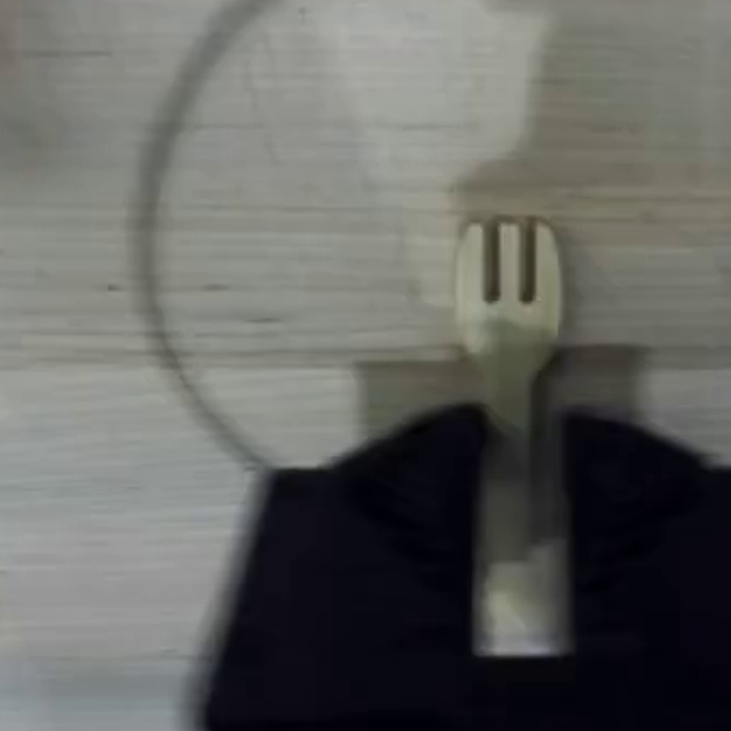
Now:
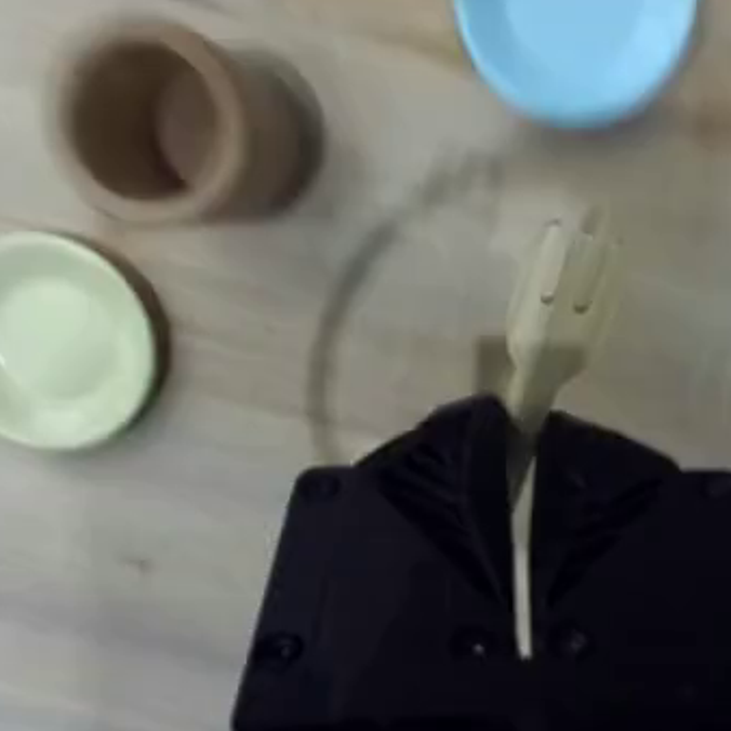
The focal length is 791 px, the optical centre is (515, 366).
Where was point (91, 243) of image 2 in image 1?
out of view
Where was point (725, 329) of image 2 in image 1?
[684, 46]
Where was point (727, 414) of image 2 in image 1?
[720, 185]
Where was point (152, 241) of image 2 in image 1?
out of view
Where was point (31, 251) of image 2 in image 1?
out of view
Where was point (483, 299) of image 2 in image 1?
[287, 108]
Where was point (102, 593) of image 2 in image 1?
out of view
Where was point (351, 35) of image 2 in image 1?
out of view
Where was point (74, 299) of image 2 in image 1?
out of view
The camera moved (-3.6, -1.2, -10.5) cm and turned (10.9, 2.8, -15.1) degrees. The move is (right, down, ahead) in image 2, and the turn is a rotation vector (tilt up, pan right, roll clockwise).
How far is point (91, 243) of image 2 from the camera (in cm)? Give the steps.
In image 1: out of view, so can't triangulate
Depth: about 29.0 cm
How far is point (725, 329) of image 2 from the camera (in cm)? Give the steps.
In image 1: (684, 46)
Lens distortion: small
Without the rotation = (684, 46) rotated by (-10.9, -2.8, 15.1) degrees = (690, 257)
Shift in y = 257 - 329 = -72 px
Pixels from centre = 257 - 366 = -109 px
Depth = (focal length * move down - pixels from centre * move ahead) / shift = (791 * (-1.2) - (-109) * (-10.5)) / (-72) = (-949.2 - 1144.5) / (-72) = -2093.7 / (-72) = 29.1 cm
